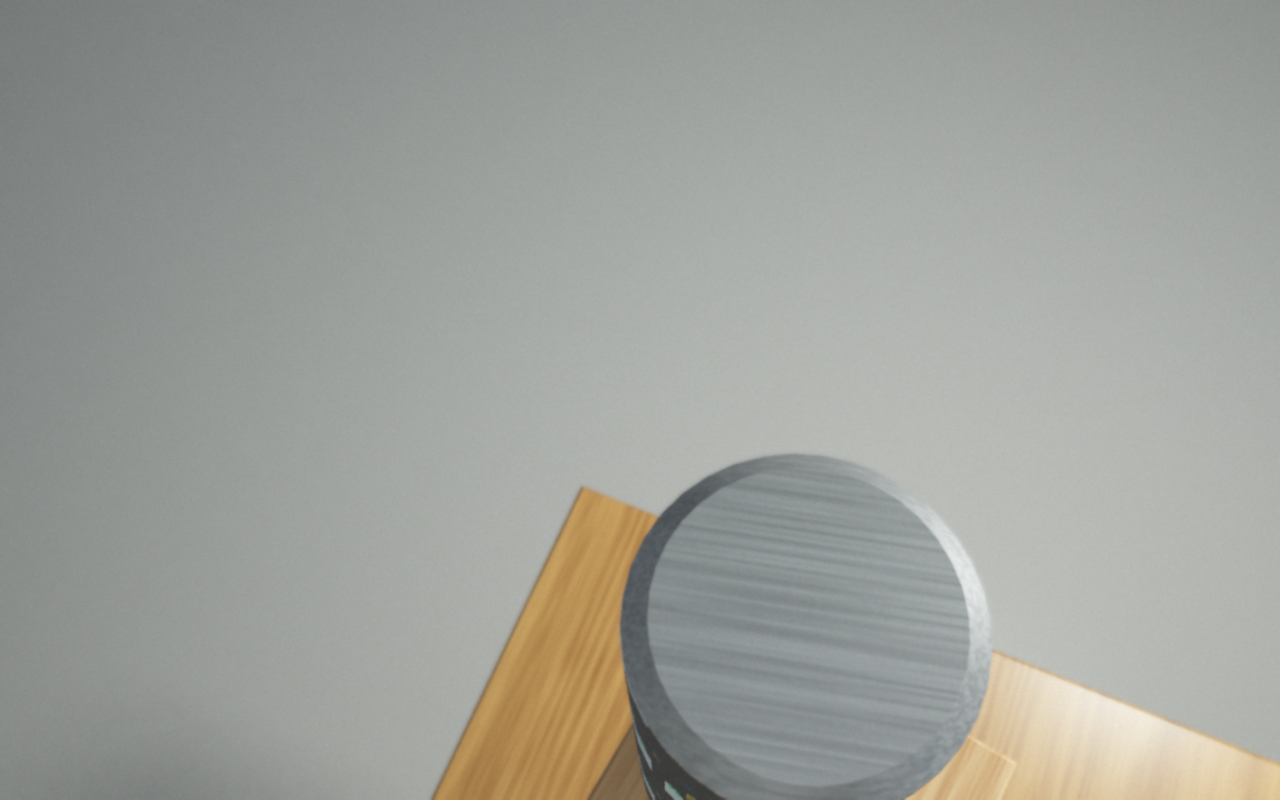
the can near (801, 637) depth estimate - 15.6 centimetres
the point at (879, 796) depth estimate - 14.9 centimetres
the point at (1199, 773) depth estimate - 53.0 centimetres
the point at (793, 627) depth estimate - 15.6 centimetres
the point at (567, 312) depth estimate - 135.1 centimetres
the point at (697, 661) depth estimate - 15.5 centimetres
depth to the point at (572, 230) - 140.2 centimetres
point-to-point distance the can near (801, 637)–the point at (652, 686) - 2.2 centimetres
